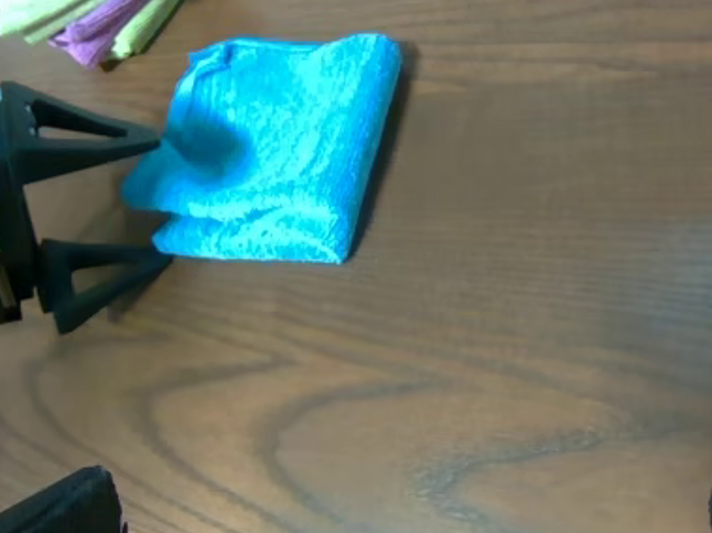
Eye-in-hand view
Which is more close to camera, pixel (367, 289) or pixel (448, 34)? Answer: Pixel (367, 289).
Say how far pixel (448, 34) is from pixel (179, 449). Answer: 0.297 m.
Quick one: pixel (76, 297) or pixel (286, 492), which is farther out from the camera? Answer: Pixel (76, 297).
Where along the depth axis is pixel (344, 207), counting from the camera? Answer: 0.331 m.
